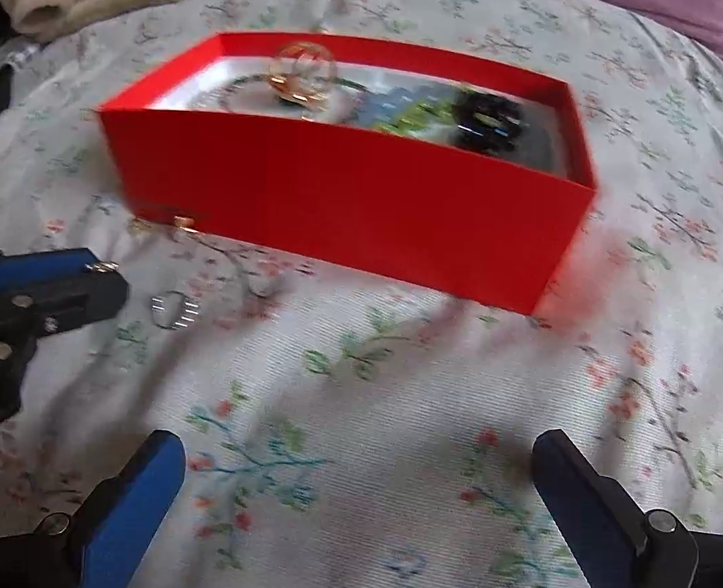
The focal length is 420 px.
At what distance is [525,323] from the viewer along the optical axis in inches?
5.43

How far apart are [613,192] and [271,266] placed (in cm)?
17.1

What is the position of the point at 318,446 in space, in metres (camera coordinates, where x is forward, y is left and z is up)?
(0.116, 0.013, -0.044)

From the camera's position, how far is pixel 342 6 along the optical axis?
0.315 m

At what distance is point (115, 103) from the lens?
0.137 meters

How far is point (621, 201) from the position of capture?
0.583 feet

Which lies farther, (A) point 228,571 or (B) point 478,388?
(B) point 478,388

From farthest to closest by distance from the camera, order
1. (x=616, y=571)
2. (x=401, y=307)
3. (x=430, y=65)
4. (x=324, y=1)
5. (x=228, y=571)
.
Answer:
(x=324, y=1), (x=430, y=65), (x=401, y=307), (x=228, y=571), (x=616, y=571)

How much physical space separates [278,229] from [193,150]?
43 mm

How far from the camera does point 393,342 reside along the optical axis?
136 mm

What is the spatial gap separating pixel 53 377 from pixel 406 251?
0.464 ft

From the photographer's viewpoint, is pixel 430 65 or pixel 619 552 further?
pixel 430 65

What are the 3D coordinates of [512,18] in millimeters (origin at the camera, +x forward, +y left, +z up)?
(299, -136, 252)

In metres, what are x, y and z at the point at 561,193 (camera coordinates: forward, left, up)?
(0.104, -0.055, 0.028)

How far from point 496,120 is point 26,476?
0.673 feet

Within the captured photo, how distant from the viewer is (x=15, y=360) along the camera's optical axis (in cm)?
7.9

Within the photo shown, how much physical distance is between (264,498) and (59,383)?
0.093 metres

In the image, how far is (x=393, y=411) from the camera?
4.78 inches

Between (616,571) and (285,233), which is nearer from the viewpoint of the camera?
(616,571)

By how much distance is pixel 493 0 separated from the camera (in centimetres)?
30.7

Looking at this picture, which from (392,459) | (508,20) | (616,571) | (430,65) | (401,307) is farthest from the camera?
(508,20)

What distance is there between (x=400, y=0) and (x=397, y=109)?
0.838ft

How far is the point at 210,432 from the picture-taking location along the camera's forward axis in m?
0.116
